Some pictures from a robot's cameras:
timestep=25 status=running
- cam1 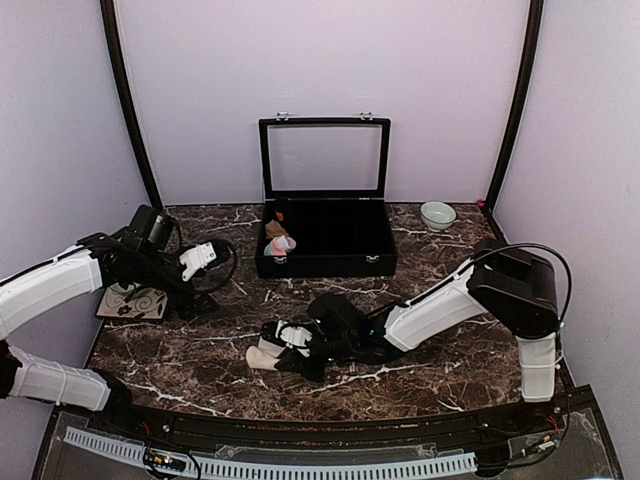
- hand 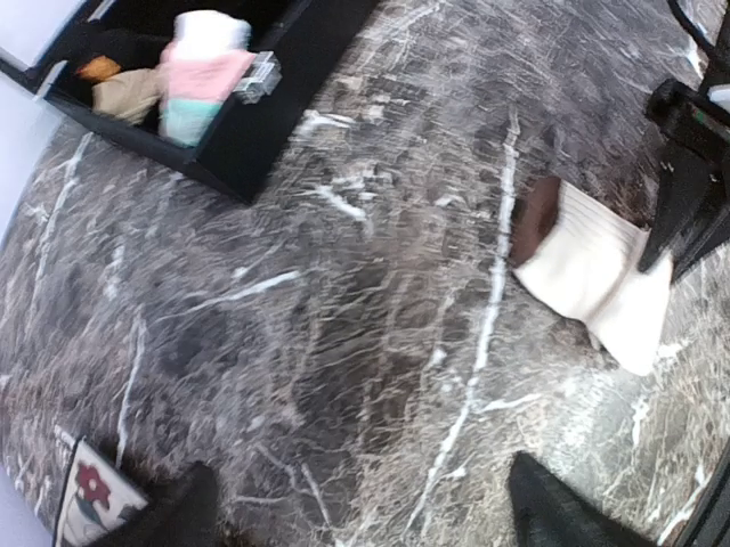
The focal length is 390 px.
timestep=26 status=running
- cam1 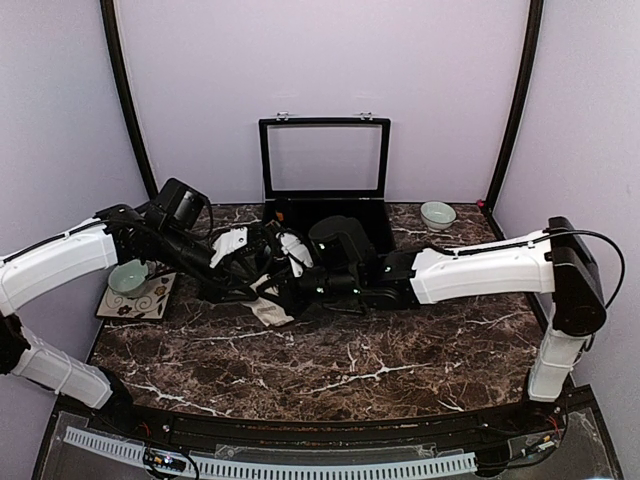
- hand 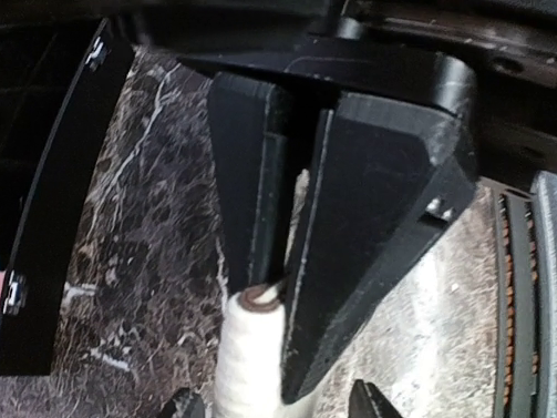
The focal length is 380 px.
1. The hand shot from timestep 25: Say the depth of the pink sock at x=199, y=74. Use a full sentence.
Along the camera's viewing axis, the pink sock at x=199, y=74 is 7.7 in out.
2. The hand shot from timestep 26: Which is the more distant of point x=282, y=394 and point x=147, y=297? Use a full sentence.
Between point x=282, y=394 and point x=147, y=297, the one lying at greater depth is point x=147, y=297.
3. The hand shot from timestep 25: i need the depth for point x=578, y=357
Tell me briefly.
The picture puts point x=578, y=357 at a depth of 7.9 in.
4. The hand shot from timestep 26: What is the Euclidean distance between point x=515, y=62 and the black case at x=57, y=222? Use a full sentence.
The estimated distance from the black case at x=57, y=222 to point x=515, y=62 is 12.8 in.
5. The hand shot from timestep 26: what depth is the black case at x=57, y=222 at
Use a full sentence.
The black case at x=57, y=222 appears at a camera distance of 11.1 in.
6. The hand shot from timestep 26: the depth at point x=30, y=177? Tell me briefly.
The camera sees point x=30, y=177 at a depth of 11.4 in.
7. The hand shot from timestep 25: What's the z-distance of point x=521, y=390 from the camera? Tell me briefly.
The depth of point x=521, y=390 is 8.1 in.
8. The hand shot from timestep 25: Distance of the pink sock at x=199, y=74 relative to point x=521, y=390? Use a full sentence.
The distance of point x=521, y=390 from the pink sock at x=199, y=74 is about 10.3 in.
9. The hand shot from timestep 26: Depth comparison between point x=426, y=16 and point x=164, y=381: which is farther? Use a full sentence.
Depth comparison of point x=426, y=16 and point x=164, y=381: the farther is point x=164, y=381.
